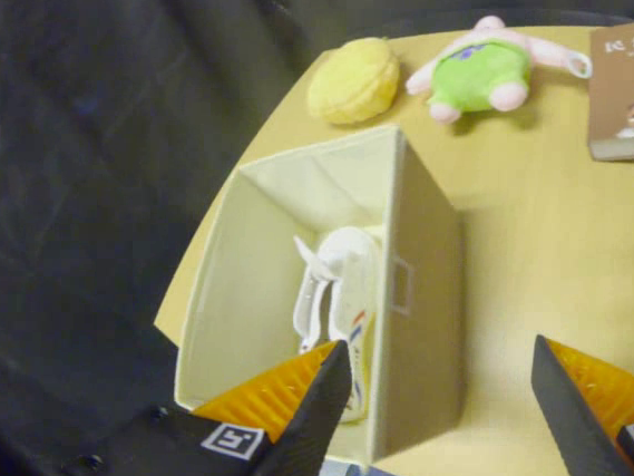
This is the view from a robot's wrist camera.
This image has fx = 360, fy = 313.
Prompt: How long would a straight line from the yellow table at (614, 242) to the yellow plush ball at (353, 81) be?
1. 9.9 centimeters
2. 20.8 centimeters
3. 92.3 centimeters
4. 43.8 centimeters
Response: 4.

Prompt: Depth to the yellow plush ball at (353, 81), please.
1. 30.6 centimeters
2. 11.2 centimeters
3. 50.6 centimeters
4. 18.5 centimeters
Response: 3.

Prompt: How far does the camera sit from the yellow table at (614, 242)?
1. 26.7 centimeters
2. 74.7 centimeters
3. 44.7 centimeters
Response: 1.

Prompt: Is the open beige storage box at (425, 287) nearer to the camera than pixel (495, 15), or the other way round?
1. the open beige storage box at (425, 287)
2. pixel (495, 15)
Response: 1.

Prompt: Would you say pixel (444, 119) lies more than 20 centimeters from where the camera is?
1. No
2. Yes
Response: 2.

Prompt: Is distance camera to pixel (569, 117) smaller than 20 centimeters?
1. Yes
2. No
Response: 2.

